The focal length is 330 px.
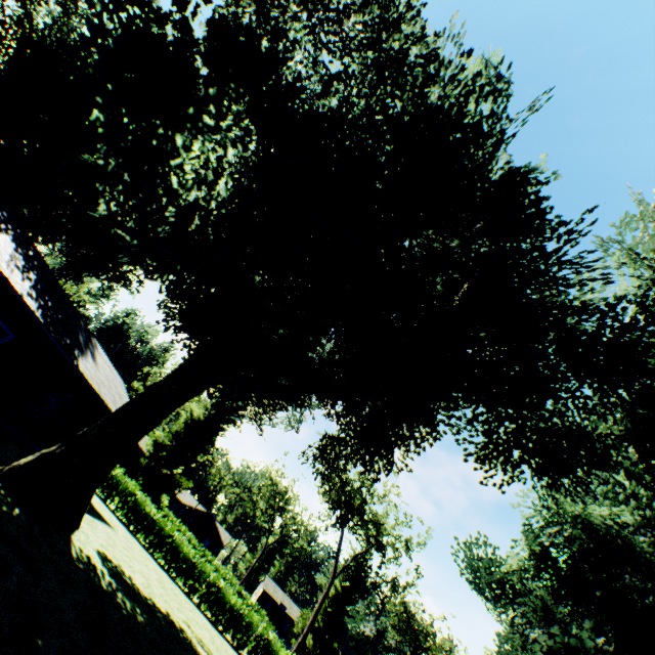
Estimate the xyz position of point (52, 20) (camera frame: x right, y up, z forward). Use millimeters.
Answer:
(-20020, 22331, 23859)

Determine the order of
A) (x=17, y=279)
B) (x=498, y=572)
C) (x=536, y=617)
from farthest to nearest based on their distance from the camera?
(x=498, y=572) → (x=536, y=617) → (x=17, y=279)

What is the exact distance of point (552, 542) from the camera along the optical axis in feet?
71.6

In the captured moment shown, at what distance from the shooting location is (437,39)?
581 inches

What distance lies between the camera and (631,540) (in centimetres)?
1770

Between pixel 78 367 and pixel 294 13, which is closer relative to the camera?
pixel 294 13

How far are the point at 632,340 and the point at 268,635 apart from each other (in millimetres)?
26587

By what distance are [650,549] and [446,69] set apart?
27098 mm

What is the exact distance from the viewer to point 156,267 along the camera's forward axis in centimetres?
1903

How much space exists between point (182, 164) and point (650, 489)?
78.7ft

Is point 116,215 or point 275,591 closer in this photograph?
point 116,215

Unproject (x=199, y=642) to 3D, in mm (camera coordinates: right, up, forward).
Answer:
(-5583, -13678, 14234)

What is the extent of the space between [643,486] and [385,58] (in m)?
24.2

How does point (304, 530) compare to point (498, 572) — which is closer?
point (498, 572)

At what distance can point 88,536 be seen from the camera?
12797 mm

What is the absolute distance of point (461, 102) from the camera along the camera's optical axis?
14.0 metres

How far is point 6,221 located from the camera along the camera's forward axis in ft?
44.2

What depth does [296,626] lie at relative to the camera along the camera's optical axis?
1679 inches

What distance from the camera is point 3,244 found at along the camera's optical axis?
11.9 metres

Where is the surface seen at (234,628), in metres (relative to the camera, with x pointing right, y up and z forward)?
(-5.96, -19.38, 21.06)

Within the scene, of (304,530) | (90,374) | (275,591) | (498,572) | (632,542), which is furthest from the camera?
(275,591)

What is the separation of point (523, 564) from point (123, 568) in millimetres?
24240

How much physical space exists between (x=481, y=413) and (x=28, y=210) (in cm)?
3699
